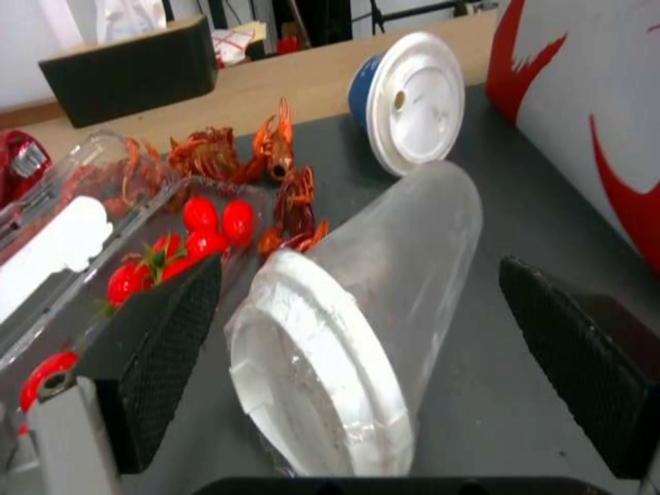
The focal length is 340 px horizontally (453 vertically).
Distance from the point at (111, 282) to the point at (456, 384), in inches? No need to be exact. Answer: 9 inches
How far is the point at (378, 134) away from the point at (513, 437), in inches? No need to be exact. Answer: 8 inches
If I'm looking through this camera, how far away is the point at (318, 414), in inches? No need to be exact. Answer: 5 inches
What's the depth to the point at (111, 282), in inches? No need to be exact. Answer: 9 inches
Quick one: depth of the point at (378, 134), in inches? No need to be exact. Answer: 11 inches
How far does the point at (184, 46) lie from the point of view of this shot, in inches? No need to be exact. Answer: 20 inches
Estimate how far from the lens the point at (465, 308) is. Use inches. No need to be exact. Answer: 8 inches
Are the camera and the point at (513, 437) less than 9.7 inches apart? Return a boolean. Answer: true
